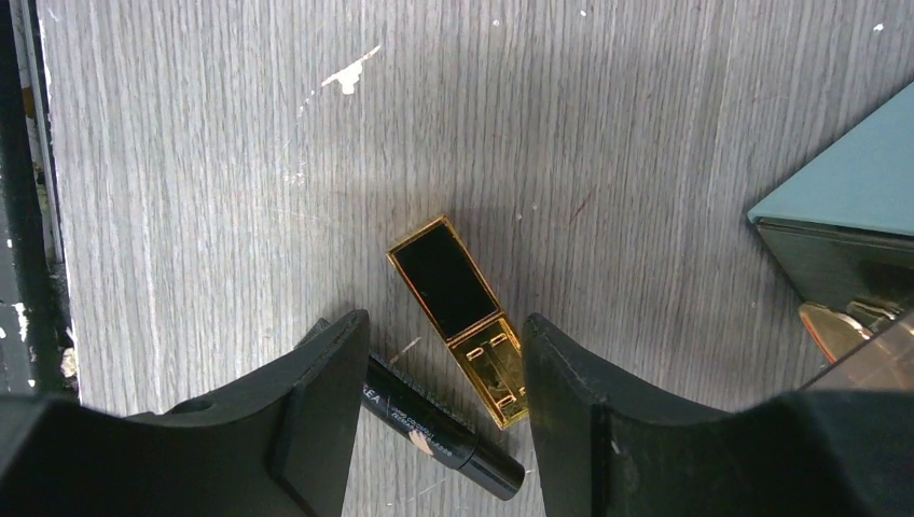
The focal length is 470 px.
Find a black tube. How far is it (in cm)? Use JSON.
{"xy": [398, 401], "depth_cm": 16.1}
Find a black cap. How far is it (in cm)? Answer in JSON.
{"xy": [493, 469], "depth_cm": 17.2}
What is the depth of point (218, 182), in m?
0.162
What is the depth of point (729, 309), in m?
0.183
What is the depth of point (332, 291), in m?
0.172
